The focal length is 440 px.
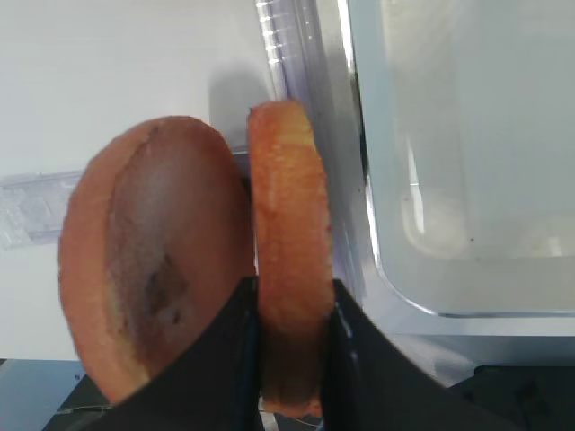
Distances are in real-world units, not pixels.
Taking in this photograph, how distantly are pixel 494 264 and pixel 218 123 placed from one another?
0.424ft

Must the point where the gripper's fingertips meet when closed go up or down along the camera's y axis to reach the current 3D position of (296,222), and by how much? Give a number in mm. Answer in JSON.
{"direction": "up", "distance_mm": 22}

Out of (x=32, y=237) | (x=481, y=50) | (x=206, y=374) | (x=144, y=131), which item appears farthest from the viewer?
(x=32, y=237)

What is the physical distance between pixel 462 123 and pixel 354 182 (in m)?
0.047

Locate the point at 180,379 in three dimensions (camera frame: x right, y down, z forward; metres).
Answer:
(-0.017, 0.029, 0.070)

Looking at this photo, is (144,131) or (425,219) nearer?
(144,131)

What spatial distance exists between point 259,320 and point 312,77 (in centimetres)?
10.4

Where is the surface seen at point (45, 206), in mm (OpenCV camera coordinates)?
(-125, 6, 229)

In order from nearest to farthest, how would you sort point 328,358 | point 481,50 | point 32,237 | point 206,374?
point 206,374
point 328,358
point 481,50
point 32,237

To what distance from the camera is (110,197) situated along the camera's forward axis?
11.0 cm

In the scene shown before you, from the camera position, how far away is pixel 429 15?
14.9 cm

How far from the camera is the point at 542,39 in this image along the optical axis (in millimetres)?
144

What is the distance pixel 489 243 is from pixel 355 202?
0.187ft

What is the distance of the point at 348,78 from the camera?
0.542 ft

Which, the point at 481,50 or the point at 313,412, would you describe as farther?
the point at 481,50

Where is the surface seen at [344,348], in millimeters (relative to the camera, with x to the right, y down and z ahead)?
(11, 30, 86)

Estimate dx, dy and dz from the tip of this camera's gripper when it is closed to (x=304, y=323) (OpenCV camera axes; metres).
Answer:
(0.002, -0.001, -0.028)

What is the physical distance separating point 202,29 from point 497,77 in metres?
0.109

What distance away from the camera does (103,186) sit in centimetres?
11.2

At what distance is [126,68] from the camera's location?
0.605 feet

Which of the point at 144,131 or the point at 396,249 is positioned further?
the point at 396,249

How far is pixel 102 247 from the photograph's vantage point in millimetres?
107

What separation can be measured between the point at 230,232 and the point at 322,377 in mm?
75

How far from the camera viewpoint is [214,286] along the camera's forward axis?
0.490 feet

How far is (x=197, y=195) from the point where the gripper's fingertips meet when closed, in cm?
4.8

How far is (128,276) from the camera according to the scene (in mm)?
112

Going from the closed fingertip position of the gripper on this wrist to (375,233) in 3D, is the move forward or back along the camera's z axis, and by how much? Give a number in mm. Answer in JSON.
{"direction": "forward", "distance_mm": 66}
